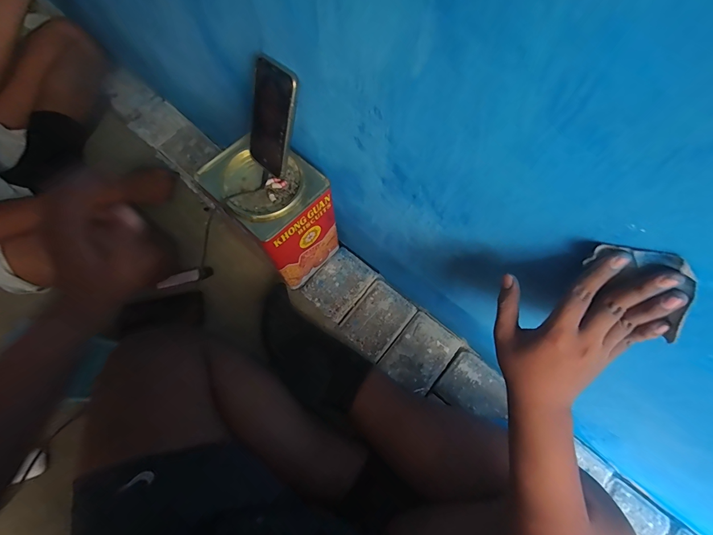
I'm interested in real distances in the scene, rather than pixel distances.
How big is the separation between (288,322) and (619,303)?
535 millimetres

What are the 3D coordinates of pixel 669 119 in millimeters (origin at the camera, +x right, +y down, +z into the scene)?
(175, -82, 180)

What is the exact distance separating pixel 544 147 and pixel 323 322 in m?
0.519

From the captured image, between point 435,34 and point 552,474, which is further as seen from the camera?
point 552,474

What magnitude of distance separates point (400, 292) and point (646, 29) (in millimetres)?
573

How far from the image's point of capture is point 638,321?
0.907 ft

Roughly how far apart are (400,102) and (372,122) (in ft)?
0.178

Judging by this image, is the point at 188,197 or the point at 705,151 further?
the point at 188,197

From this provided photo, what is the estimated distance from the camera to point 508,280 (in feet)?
1.127

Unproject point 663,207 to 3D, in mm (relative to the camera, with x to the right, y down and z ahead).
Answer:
(204, -40, 214)

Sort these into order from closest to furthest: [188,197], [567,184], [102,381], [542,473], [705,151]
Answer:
[705,151]
[567,184]
[542,473]
[102,381]
[188,197]

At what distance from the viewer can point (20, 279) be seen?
25.73 inches

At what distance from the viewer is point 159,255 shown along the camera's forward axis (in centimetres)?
70.0

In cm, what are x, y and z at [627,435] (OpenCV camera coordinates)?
(38.9, 24.1, 46.2)

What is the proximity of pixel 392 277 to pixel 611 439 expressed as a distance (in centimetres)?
44.5

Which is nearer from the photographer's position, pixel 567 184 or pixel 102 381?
pixel 567 184

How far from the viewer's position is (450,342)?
2.168 ft

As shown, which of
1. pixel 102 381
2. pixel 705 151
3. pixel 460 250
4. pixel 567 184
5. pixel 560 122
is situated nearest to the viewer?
pixel 705 151

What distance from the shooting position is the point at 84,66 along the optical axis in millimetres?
838

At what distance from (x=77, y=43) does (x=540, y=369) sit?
115.9 cm

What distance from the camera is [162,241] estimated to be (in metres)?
0.706

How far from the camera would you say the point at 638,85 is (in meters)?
0.180

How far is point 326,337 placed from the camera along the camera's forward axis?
0.664 m
